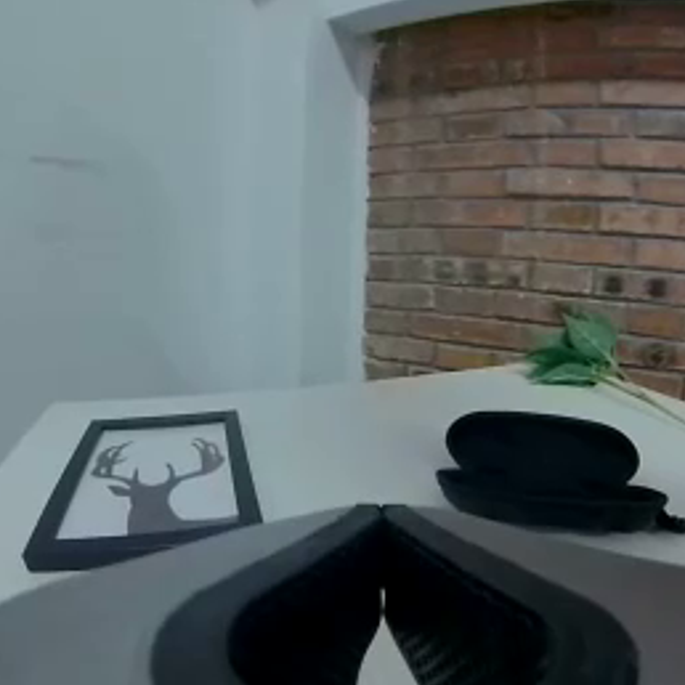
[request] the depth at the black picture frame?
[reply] 18.2 cm
